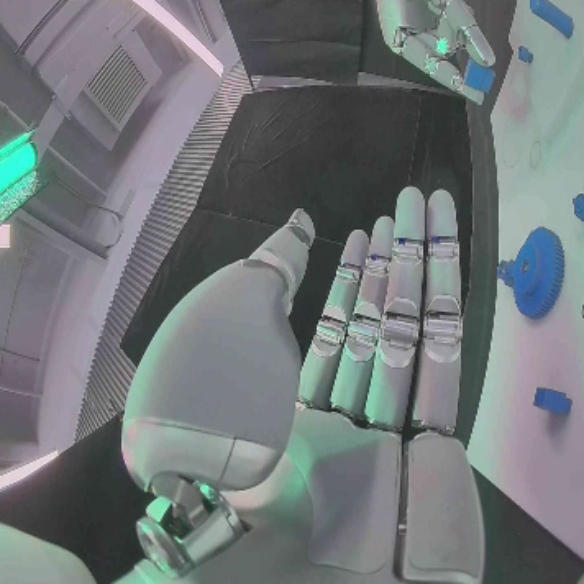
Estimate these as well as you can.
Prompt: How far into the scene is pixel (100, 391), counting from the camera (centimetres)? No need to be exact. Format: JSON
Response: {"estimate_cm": 114}

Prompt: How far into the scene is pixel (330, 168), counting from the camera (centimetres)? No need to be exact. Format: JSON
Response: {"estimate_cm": 83}

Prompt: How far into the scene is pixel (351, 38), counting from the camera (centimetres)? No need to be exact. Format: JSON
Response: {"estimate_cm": 78}

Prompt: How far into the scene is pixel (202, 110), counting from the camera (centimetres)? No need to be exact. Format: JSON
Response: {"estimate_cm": 144}

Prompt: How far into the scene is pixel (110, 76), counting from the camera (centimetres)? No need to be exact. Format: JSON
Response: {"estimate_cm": 128}

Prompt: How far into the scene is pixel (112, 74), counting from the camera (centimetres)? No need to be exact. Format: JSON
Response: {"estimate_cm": 128}

